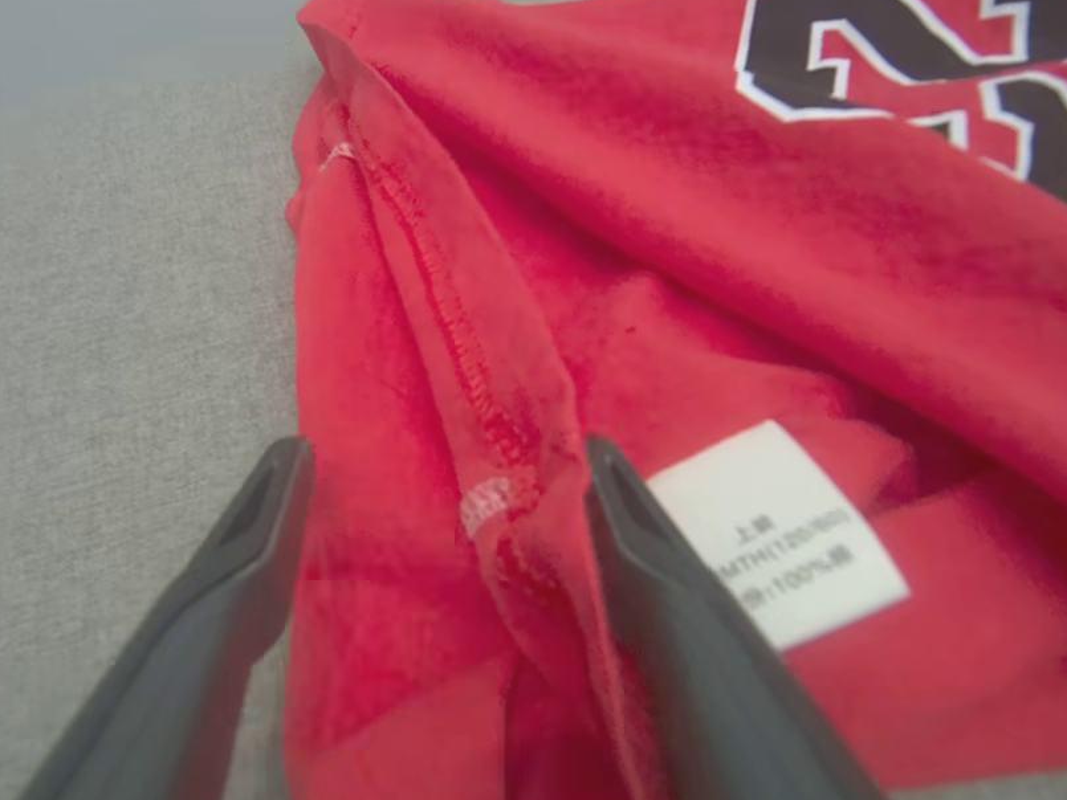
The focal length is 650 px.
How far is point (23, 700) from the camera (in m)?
0.111
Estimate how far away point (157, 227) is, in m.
0.181
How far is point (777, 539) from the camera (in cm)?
8.9
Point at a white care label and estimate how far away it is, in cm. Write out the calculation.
Position in the image: (778, 531)
Endpoints: (713, 446), (847, 624)
Size in pixels = √((847 − 713)² + (624 − 446)²) = 223 px
True size ≈ 2.9 cm
Depth = focal length × true size ÷ size in pixels = 650 × 2.9 ÷ 223 = 8.5 cm
